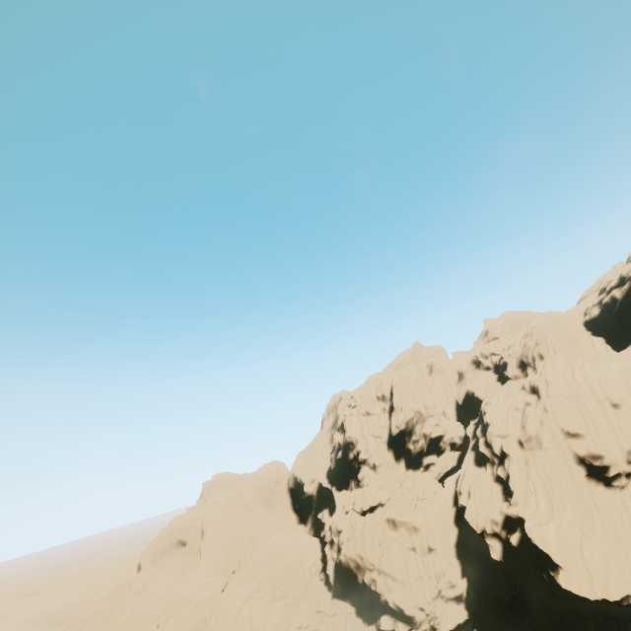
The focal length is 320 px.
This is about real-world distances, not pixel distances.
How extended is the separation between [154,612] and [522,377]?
7244cm

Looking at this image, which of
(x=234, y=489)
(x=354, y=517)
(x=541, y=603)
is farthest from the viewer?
(x=234, y=489)

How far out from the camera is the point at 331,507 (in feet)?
202

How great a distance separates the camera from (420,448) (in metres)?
59.5

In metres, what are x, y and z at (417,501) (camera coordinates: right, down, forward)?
(18.26, 33.26, 56.47)

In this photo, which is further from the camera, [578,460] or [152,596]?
[152,596]

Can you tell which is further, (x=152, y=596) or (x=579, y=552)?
(x=152, y=596)

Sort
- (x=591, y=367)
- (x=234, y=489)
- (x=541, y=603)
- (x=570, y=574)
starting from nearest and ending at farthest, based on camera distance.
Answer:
(x=570, y=574) < (x=541, y=603) < (x=591, y=367) < (x=234, y=489)

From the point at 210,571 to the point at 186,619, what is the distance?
8.35 m

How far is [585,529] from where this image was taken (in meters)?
32.6

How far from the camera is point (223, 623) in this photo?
49719mm

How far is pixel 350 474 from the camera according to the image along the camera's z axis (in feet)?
192

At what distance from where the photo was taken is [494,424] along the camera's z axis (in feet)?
158

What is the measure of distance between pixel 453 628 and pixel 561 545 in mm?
21528

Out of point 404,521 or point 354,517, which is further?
point 354,517

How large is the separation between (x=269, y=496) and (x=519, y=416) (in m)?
60.0

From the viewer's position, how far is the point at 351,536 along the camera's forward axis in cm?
4984

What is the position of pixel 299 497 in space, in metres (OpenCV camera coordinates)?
(-3.93, 43.96, 76.25)

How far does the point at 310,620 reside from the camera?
49.9 m

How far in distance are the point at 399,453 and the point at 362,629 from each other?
85.1ft

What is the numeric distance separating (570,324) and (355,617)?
5910cm

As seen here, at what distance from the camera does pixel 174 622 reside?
4981cm

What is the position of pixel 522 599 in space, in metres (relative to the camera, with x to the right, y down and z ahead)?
(24.18, 33.30, 36.94)
